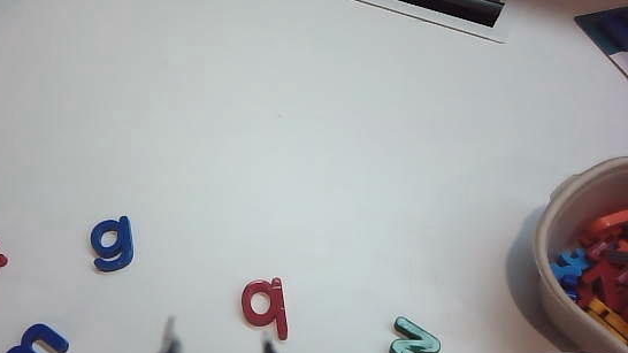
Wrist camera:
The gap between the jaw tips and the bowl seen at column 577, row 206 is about 24.8 cm.
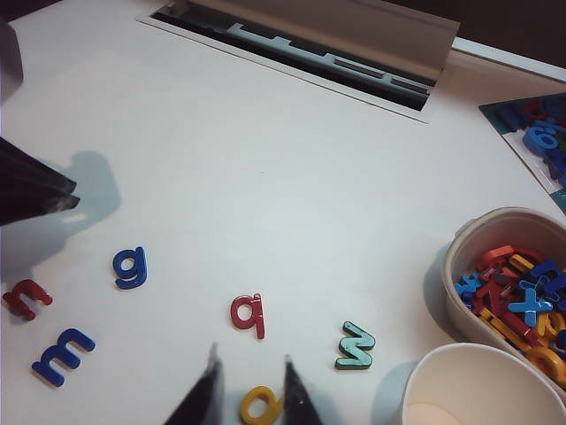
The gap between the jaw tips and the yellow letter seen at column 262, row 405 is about 18.0 cm.
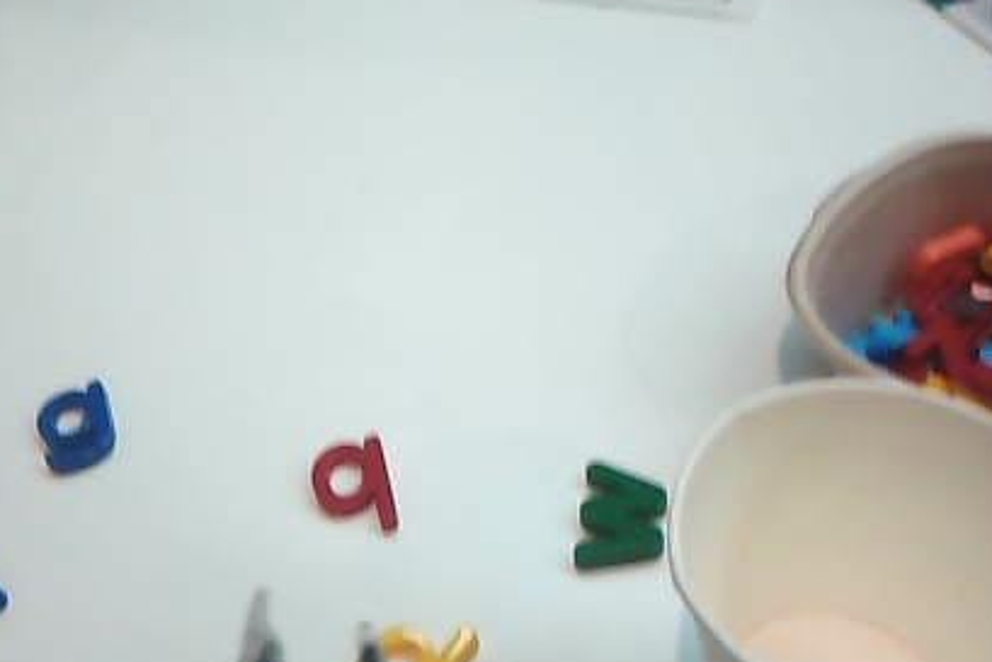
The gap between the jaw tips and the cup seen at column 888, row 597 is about 20.9 cm.
